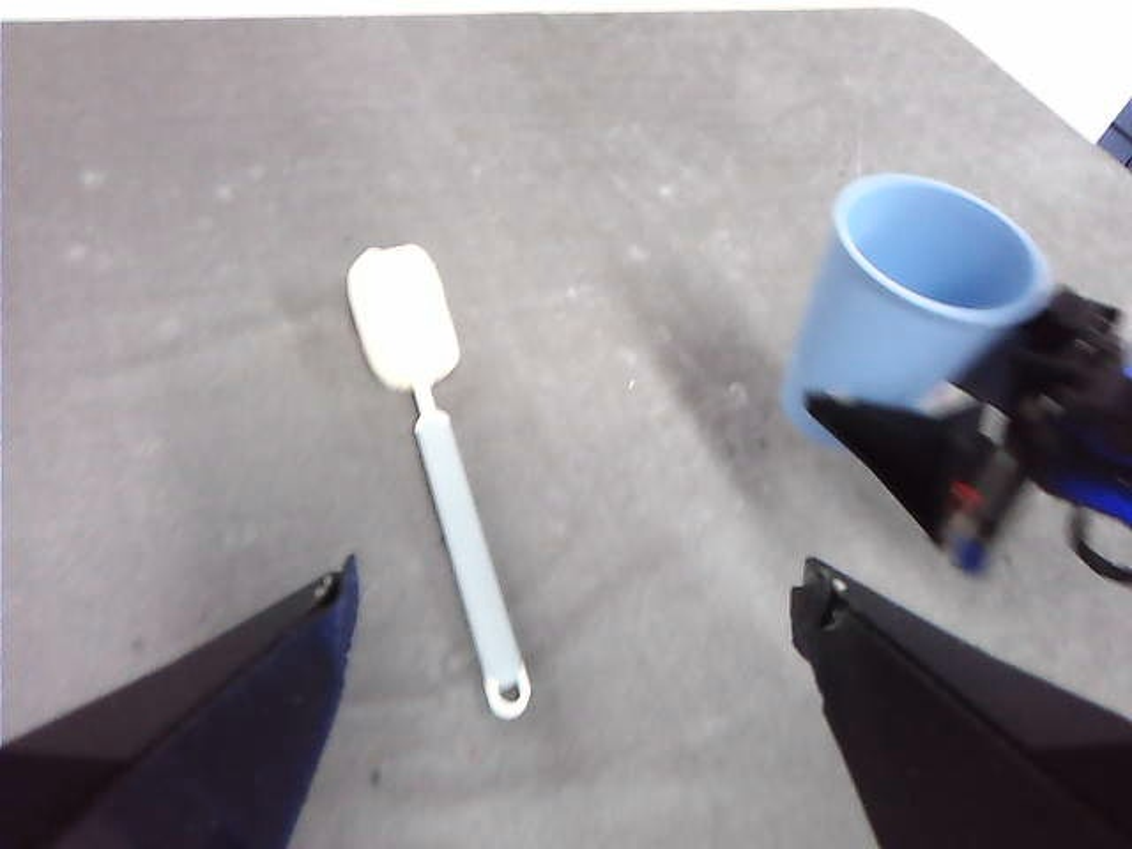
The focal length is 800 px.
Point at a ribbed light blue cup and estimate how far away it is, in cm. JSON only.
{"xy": [929, 275], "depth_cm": 38.3}
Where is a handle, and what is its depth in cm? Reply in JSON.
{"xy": [501, 662], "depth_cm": 38.6}
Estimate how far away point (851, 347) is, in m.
0.359
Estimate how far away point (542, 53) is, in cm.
75.2
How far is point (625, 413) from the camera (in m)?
0.506
